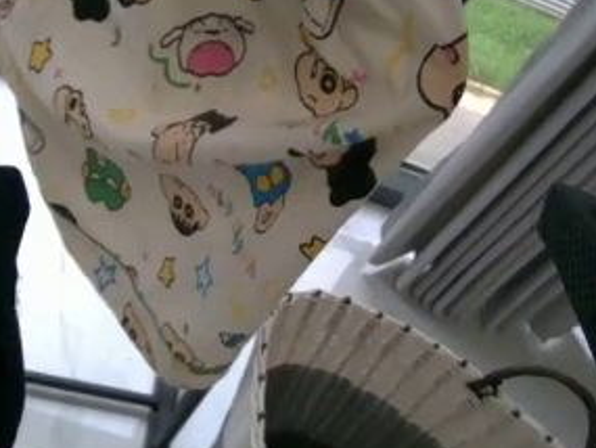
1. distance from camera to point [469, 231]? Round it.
124 cm
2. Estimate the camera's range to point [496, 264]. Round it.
126 cm
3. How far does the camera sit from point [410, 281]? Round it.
134 cm
